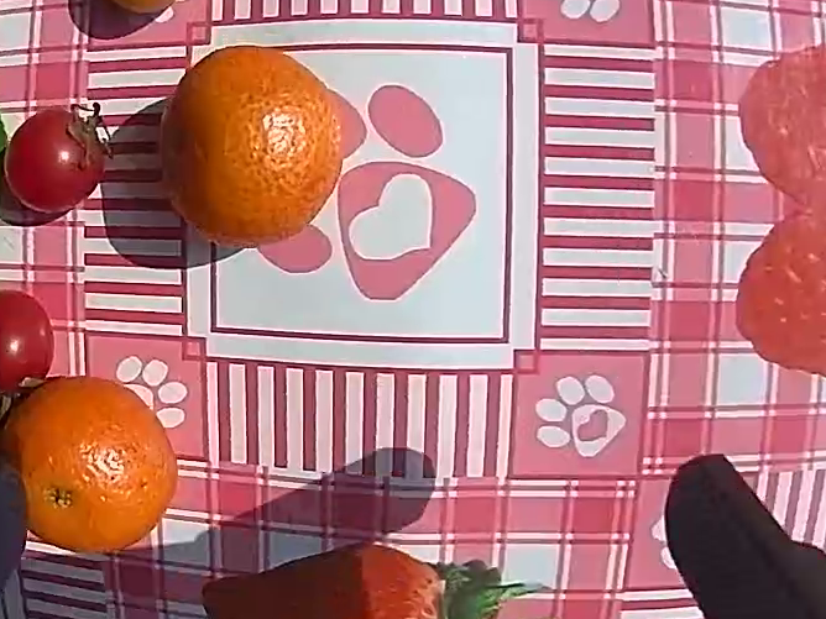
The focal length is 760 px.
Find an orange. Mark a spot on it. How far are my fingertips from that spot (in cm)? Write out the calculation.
Where the fingertips would meet: at (350, 455), depth ≈ 12.9 cm
Orange: at (249, 125), depth ≈ 12.9 cm
Forward = object depth - fingertip depth = 12.9 - 12.9 = 0.0 cm
Right of the fingertips ≈ -1.7 cm
Down from the fingertips ≈ -5.7 cm
Distance = √(forward² + right² + down²) = √(0.0² + (-1.7)² + (-5.7)²) = 5.9 cm
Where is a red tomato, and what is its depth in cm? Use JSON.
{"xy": [56, 158], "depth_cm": 15.2}
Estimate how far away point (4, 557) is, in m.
0.10
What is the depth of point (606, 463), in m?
0.16
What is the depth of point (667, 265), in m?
0.15
